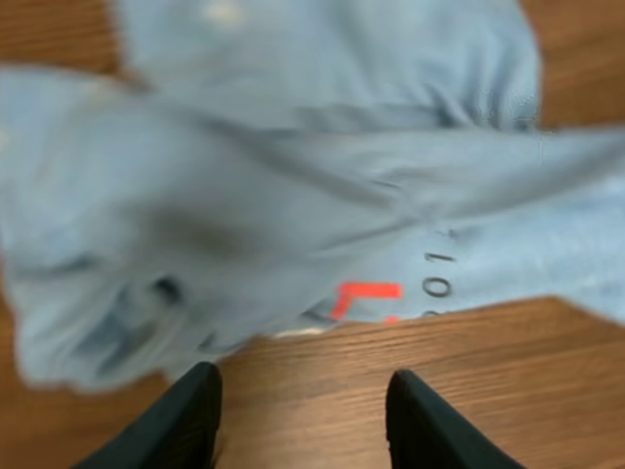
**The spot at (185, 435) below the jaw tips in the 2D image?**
yes

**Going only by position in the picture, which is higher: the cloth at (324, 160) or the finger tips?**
the cloth at (324, 160)

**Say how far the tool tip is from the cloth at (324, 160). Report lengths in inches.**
about 5.9 in

